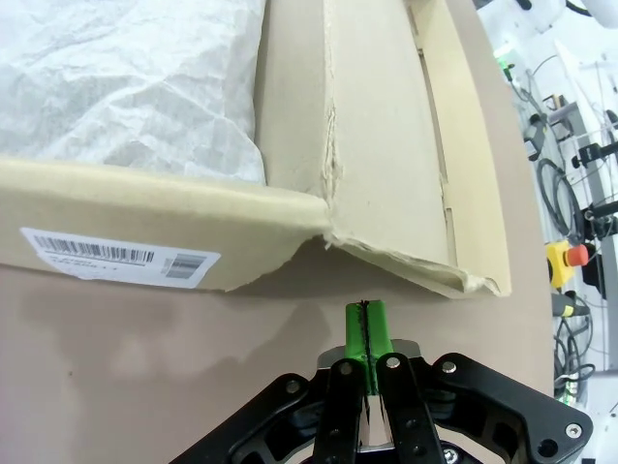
Okay, the point at (25, 235) versus the point at (184, 88): which one's closer to the camera? The point at (25, 235).
need distance the point at (157, 133) to the point at (25, 235) 1.7 in.
How far off is the point at (255, 269) from the point at (184, 88)? 2.2 in.
Could you estimate how far the point at (157, 133) is from the camera? 3.3 in.
